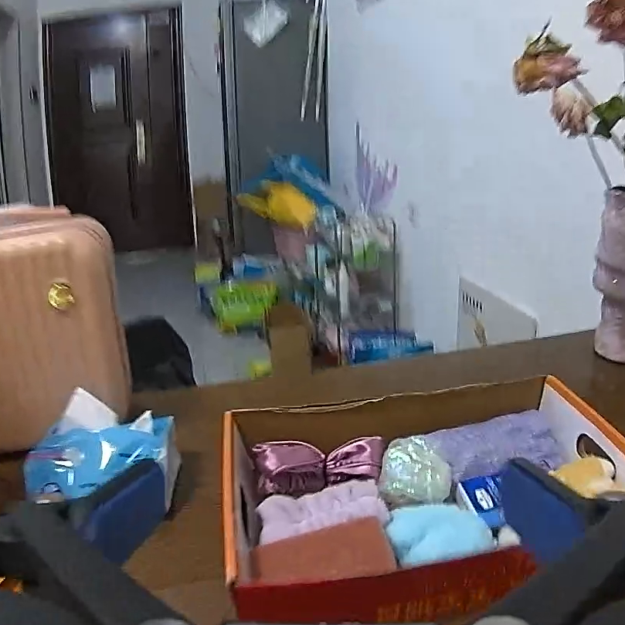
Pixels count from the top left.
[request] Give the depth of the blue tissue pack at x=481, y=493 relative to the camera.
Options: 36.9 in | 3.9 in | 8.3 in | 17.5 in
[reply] 17.5 in
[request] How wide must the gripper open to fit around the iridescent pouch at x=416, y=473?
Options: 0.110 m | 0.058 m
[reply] 0.058 m
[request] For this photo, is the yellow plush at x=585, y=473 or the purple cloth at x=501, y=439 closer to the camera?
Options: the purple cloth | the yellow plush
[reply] the yellow plush
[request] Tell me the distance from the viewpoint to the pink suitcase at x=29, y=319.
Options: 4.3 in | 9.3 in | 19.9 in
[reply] 19.9 in
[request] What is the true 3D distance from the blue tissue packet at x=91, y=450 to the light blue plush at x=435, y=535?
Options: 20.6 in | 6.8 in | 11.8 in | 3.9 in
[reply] 11.8 in
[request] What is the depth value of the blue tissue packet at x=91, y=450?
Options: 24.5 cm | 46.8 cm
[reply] 46.8 cm
